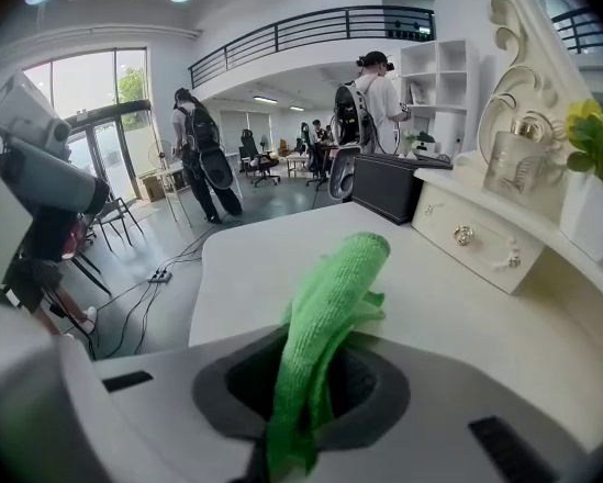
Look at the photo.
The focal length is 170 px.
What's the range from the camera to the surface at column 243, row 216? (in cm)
215.2 cm.
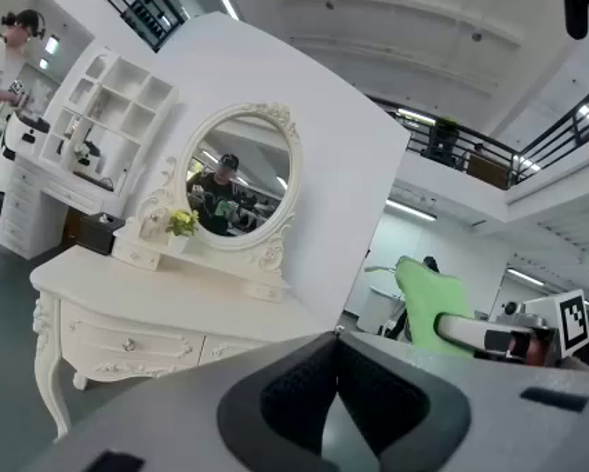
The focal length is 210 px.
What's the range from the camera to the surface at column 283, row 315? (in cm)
84.6 cm.
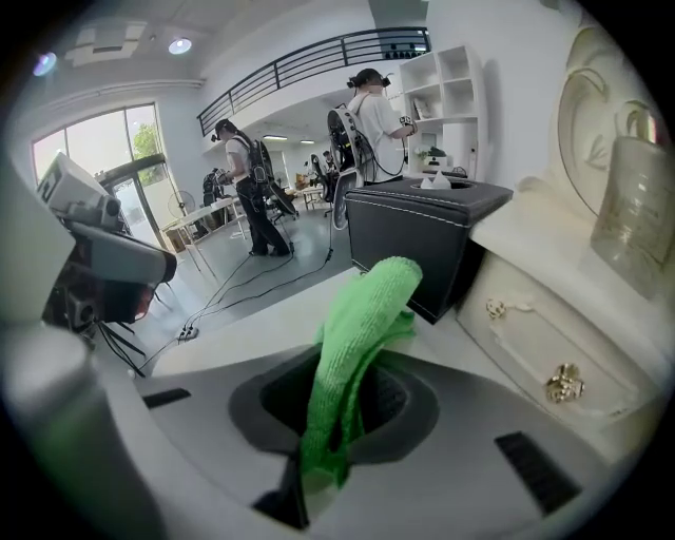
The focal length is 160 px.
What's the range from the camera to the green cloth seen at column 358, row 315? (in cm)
7.3 cm.
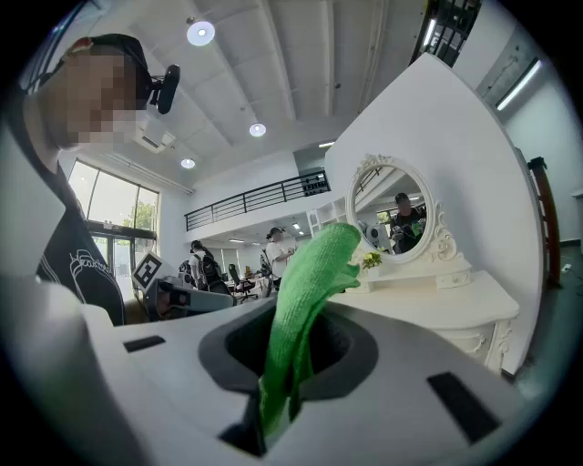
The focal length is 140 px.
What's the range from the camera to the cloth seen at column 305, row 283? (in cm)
7.0 cm.
